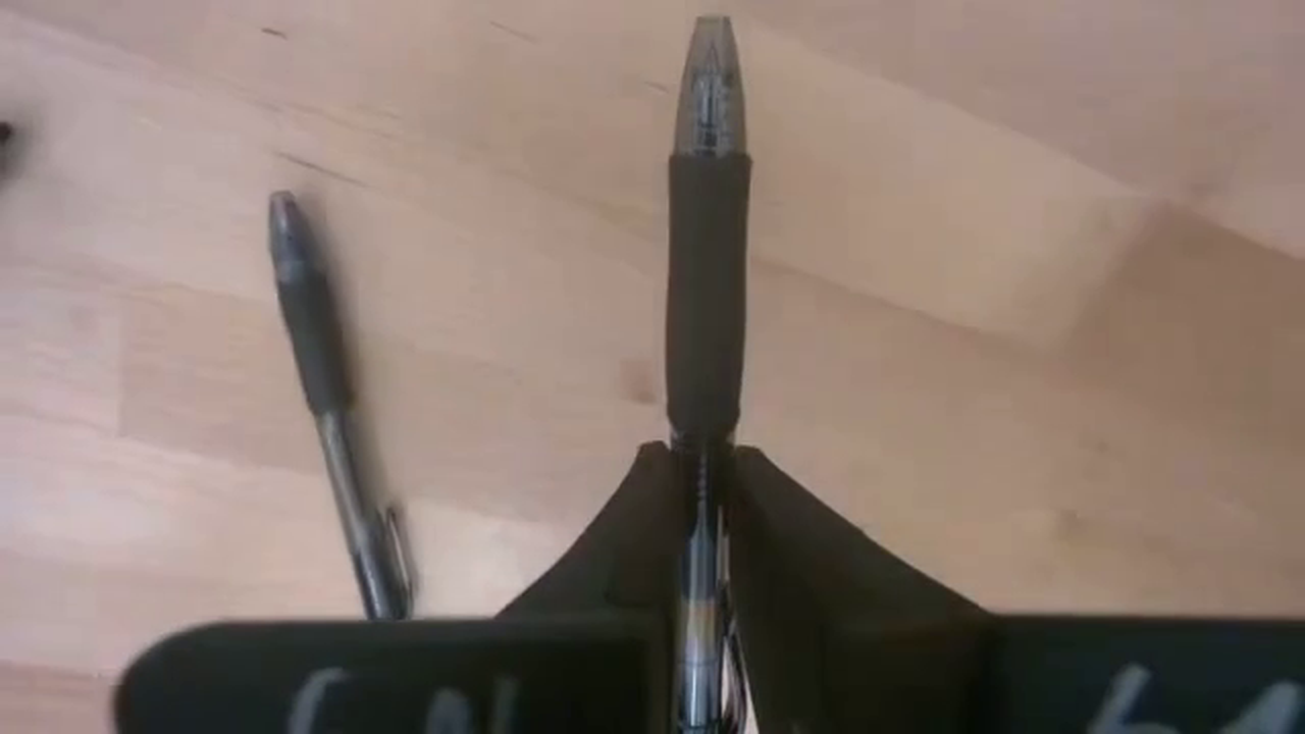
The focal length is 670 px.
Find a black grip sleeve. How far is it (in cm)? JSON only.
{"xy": [306, 298], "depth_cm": 15.0}
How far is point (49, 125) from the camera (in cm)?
13.6
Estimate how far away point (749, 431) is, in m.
0.18
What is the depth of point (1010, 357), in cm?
18.0
